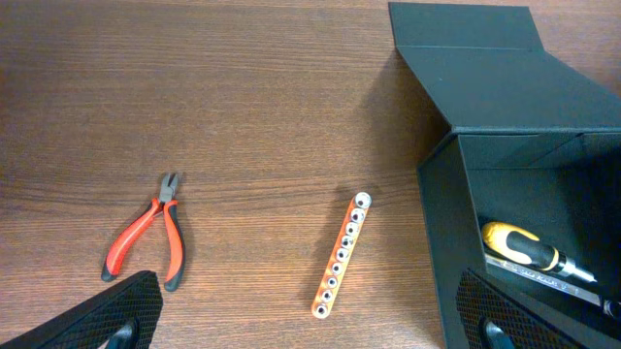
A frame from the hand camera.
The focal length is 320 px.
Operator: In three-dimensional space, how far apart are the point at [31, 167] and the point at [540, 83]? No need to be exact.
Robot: ~54 centimetres
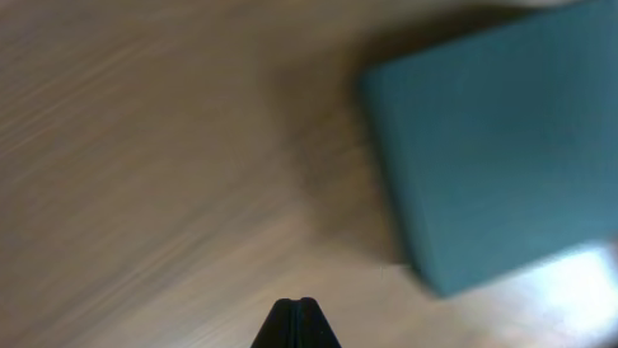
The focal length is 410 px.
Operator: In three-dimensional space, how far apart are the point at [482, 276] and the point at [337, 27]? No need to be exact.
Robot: ~24 centimetres
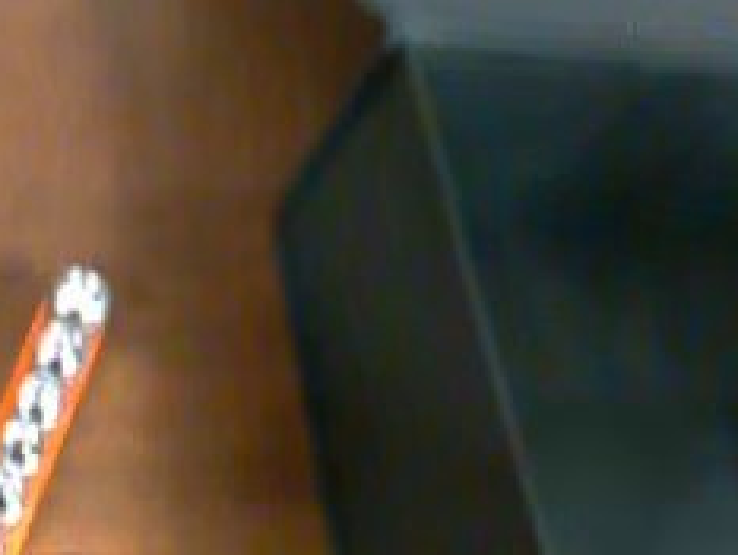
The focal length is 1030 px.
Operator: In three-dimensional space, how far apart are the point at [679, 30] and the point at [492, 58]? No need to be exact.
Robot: ~7 centimetres
